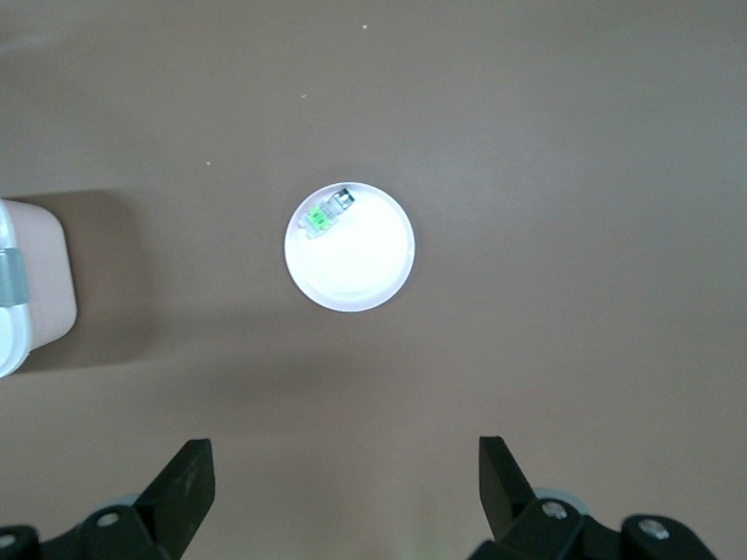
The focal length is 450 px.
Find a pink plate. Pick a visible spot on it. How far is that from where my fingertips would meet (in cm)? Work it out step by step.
Where the fingertips would meet: at (346, 446), depth ≈ 16.4 cm
Pink plate: at (363, 263), depth ≈ 66.4 cm
Forward = object depth − fingertip depth = 66.4 − 16.4 = 50.0 cm
Right of the fingertips ≈ -0.8 cm
Down from the fingertips ≈ -8.7 cm
Distance = √(forward² + right² + down²) = √(50.0² + (-0.8)² + (-8.7)²) = 50.8 cm
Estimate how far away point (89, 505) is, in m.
0.70
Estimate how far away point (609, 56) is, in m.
0.64
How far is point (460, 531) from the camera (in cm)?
71.1
